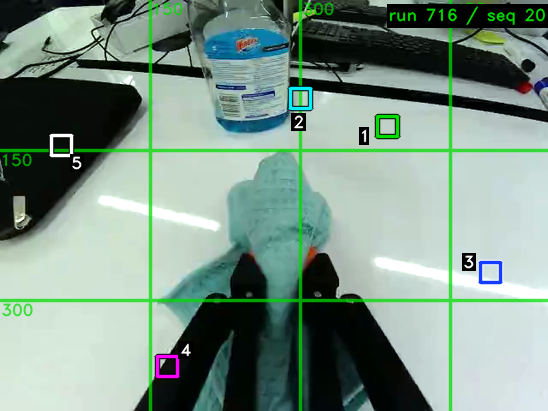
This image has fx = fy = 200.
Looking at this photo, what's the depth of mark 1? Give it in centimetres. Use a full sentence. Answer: The estimated depth of mark 1 from the camera is 31.5 cm.
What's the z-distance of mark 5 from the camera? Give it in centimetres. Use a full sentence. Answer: From where the picture was taken, mark 5 is about 24.4 cm away.
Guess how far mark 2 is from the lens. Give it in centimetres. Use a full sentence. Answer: Mark 2 has a depth from the camera of 35.3 cm.
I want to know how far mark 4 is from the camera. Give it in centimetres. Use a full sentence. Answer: The distance between the lens and mark 4 is 8.9 cm.
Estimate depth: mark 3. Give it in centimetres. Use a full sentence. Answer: Mark 3 lies at roughly 19.9 cm from the camera.
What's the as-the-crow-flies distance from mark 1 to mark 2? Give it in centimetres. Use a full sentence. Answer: Taking depth into account, mark 1 and mark 2 are 15.1 cm apart.
